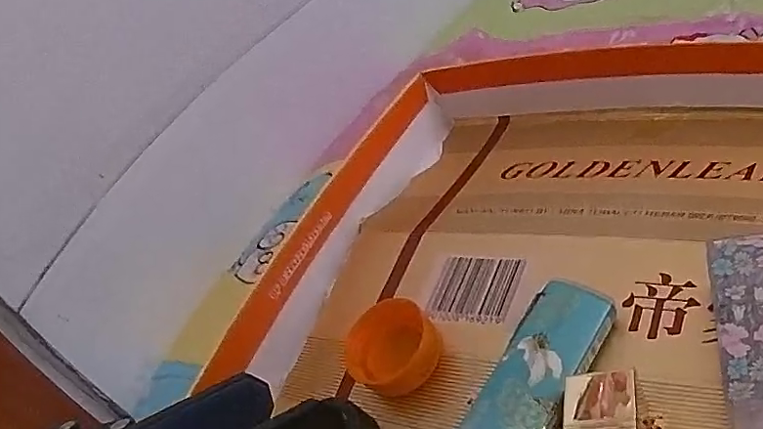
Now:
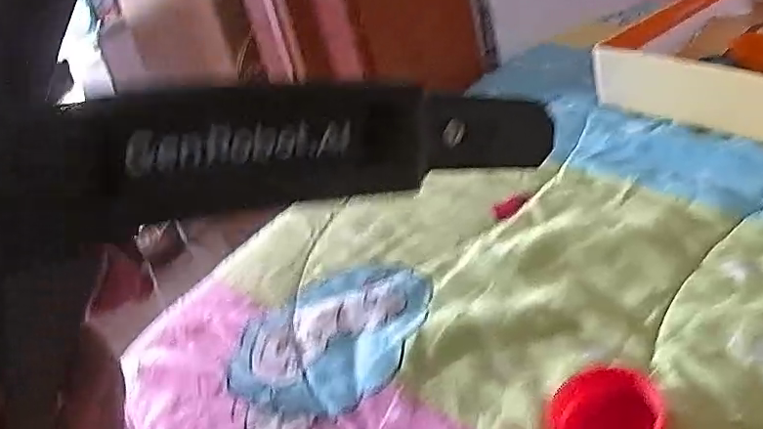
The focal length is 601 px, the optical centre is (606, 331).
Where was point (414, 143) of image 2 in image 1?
moved
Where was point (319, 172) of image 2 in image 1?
moved
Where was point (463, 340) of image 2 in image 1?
out of view
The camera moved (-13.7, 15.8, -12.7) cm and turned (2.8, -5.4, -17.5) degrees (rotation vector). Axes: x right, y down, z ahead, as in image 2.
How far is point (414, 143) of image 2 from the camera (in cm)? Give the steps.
Same point in image 1: it moved, so can't triangulate
Estimated depth ≈ 8.6 cm
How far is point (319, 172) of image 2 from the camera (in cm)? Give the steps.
Same point in image 1: it moved, so can't triangulate
Estimated depth ≈ 7.3 cm
